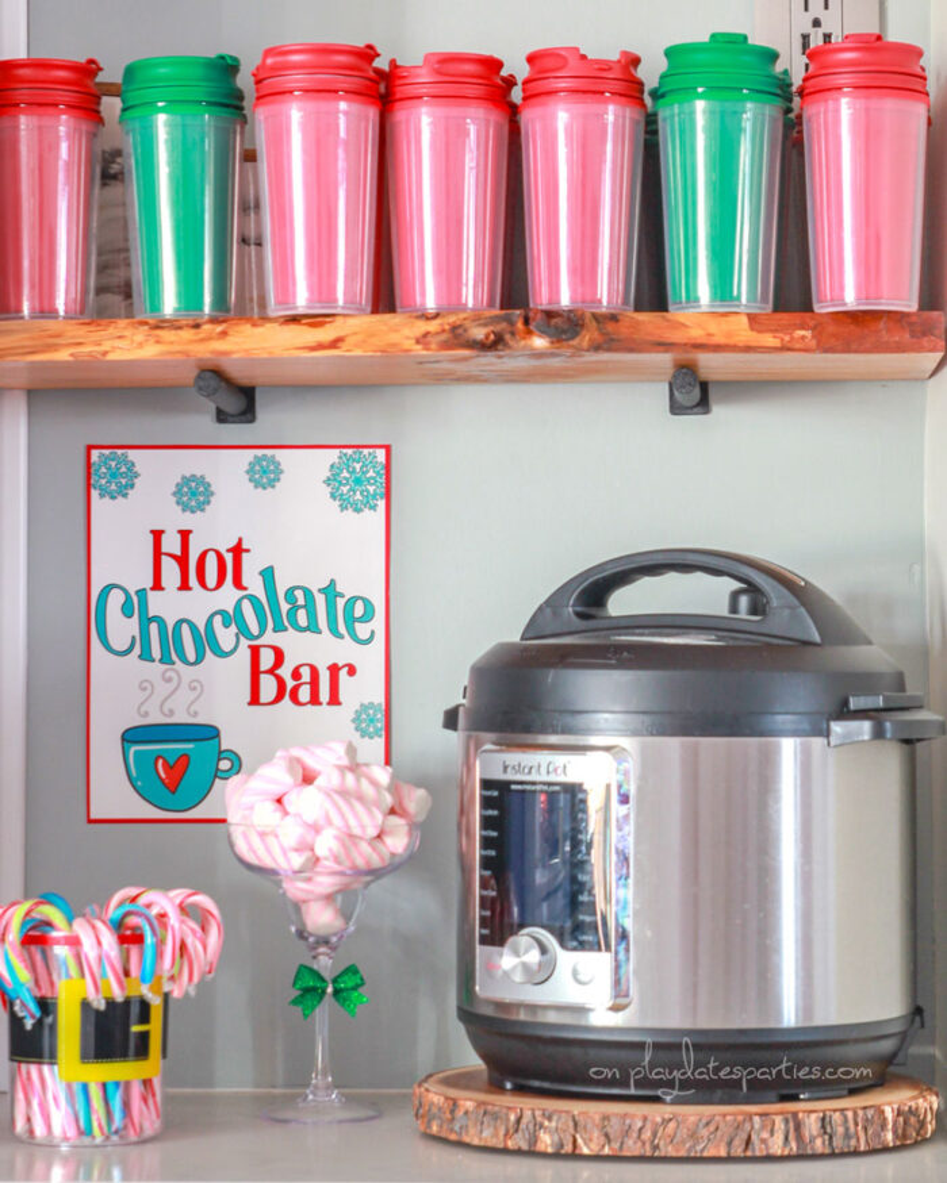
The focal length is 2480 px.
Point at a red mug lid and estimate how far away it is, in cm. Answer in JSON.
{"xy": [317, 69], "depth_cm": 158.5}
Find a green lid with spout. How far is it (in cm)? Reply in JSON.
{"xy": [721, 72], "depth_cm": 158.4}
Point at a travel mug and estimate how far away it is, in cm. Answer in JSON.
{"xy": [866, 172], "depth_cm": 156.8}
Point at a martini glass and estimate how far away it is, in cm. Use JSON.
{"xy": [322, 941], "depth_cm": 162.0}
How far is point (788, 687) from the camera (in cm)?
148.9
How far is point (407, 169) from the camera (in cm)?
160.0
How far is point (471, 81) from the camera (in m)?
1.593
